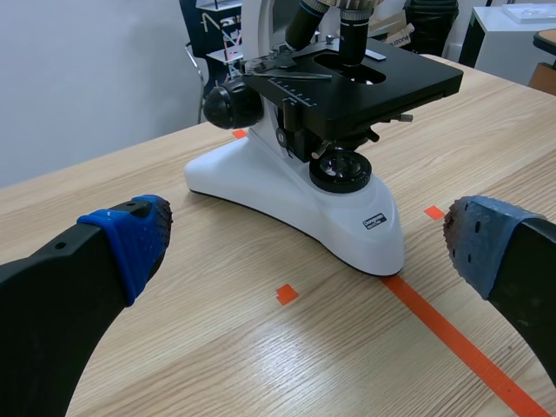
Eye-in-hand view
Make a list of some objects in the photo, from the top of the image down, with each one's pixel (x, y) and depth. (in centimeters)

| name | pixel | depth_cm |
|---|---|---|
| black office chair | [205, 37] | 125.6 |
| white microscope | [313, 88] | 26.5 |
| orange tape square | [433, 212] | 41.9 |
| orange tape square | [286, 294] | 34.5 |
| orange tape strip | [493, 377] | 27.8 |

